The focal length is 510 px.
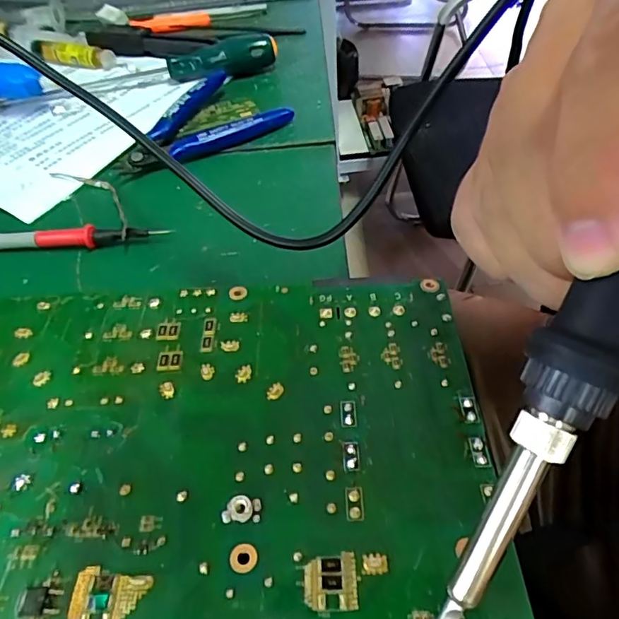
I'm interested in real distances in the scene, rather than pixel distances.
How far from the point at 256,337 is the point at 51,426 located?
76 millimetres

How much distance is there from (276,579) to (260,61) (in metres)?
0.389

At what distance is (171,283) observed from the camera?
26.9 centimetres

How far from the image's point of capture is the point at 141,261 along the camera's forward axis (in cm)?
28.1

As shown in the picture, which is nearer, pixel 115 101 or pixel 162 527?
pixel 162 527

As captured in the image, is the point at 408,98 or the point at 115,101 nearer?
the point at 115,101

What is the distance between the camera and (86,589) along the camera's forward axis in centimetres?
13.7

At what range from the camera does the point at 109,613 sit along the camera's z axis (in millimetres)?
133

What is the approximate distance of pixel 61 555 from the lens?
14.3 cm

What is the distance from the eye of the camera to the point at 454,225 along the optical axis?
161 millimetres

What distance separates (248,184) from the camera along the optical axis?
317 mm

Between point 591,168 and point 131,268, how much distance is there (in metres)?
0.236

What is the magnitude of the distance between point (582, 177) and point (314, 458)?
10.7cm

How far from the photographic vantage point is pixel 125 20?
1.621 feet

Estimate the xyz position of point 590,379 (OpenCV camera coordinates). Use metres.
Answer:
(0.060, 0.015, 0.107)

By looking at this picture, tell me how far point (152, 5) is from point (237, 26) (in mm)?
126

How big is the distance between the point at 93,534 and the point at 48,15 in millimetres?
541

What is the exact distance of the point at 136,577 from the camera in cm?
13.9

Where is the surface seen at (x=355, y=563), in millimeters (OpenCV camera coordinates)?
(13, 69, 138)

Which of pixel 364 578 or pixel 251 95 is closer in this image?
pixel 364 578

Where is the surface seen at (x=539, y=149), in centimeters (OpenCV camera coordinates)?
(5.5, -3.8, 12.0)

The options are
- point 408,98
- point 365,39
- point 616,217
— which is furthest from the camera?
point 365,39

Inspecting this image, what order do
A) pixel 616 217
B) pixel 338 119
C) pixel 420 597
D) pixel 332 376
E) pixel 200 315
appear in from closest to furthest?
pixel 616 217
pixel 420 597
pixel 332 376
pixel 200 315
pixel 338 119
